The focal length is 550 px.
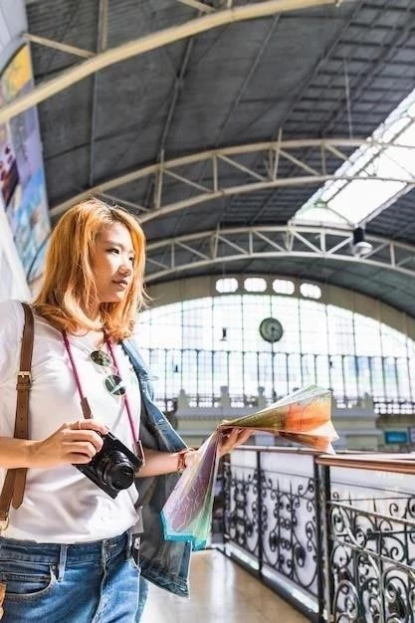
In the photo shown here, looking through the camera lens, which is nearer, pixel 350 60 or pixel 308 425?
pixel 308 425

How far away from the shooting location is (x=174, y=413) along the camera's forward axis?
17.9m

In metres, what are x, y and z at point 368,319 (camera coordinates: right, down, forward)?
(7.48, 0.39, 25.59)

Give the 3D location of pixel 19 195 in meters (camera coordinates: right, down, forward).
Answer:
(-2.29, -1.41, 6.72)

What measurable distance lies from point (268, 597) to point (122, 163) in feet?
27.9

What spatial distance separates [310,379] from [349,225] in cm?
875

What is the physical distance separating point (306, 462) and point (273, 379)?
20.4 metres

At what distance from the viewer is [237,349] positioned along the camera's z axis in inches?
938

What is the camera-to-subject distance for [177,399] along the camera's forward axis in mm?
18094

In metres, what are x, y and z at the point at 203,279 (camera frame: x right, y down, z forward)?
(-0.17, -1.41, 24.08)

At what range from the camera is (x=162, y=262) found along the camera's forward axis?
20.1 m

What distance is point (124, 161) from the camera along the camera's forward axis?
411 inches

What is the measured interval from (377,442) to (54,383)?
2039cm

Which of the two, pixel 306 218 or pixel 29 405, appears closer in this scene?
pixel 29 405

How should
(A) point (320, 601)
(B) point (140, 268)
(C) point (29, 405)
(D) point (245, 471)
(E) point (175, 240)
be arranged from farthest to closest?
(E) point (175, 240)
(D) point (245, 471)
(A) point (320, 601)
(B) point (140, 268)
(C) point (29, 405)

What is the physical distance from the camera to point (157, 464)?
1237 mm

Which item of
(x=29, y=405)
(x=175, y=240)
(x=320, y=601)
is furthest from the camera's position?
(x=175, y=240)

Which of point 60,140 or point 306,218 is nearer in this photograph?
point 60,140

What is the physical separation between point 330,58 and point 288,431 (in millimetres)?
9604

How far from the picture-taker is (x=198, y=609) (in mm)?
3424

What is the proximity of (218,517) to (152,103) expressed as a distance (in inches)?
249

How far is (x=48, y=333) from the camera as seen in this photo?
41.9 inches

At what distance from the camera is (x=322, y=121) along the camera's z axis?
11711 millimetres
